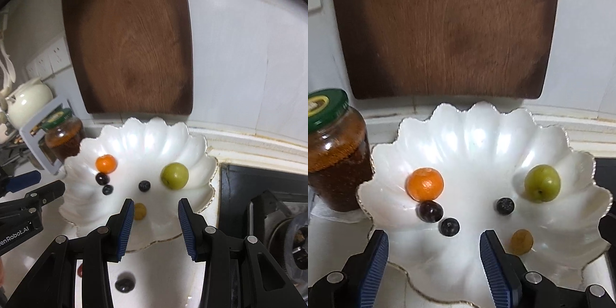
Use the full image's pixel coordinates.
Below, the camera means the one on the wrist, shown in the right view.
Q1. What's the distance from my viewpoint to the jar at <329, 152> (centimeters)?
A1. 21.1 centimeters.

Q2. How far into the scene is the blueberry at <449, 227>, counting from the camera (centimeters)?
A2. 24.9 centimeters.

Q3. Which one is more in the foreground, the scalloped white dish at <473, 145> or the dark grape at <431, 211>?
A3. The dark grape.

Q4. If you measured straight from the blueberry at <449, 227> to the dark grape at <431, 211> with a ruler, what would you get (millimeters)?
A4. 27 millimeters.

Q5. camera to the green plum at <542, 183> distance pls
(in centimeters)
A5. 24.8 centimeters.

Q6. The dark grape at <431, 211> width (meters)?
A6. 0.031 meters.

